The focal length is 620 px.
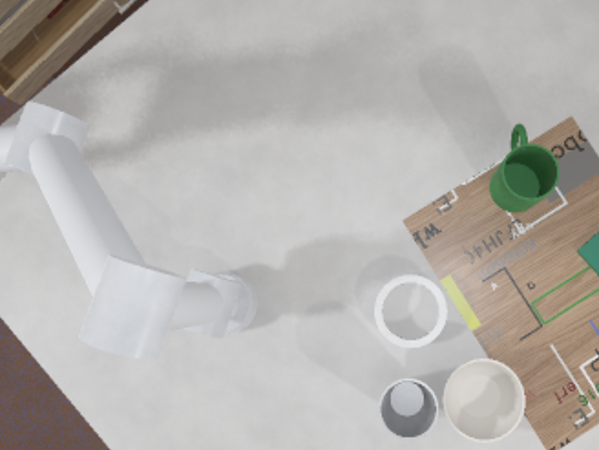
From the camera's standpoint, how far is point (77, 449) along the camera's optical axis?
5.960 ft

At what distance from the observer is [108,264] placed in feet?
1.680

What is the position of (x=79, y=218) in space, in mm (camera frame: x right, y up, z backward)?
(-189, 5, -577)

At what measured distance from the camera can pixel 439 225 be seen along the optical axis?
83.1 centimetres

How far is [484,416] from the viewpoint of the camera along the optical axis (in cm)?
78.4

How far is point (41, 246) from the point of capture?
91.3 cm

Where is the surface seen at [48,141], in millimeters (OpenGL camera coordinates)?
(-246, 82, -666)

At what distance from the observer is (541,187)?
0.800 meters

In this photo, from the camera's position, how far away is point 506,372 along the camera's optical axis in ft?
2.500

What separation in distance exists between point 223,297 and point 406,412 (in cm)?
28.6

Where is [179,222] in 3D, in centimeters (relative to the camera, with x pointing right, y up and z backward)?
(-16.0, 0.2, -88.8)

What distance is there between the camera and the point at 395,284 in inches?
31.77

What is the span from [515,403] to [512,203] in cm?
25.7

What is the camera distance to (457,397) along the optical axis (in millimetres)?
791
